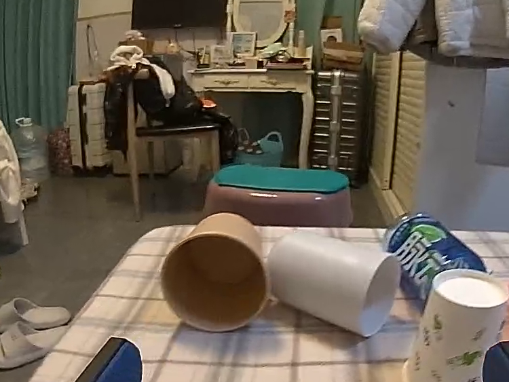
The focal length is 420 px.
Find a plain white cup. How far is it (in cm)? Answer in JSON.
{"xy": [347, 285], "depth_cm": 32.1}
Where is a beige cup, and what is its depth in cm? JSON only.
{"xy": [215, 285], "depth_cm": 39.5}
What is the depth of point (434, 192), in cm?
140.0
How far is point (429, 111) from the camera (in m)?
1.296
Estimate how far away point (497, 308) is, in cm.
24.0
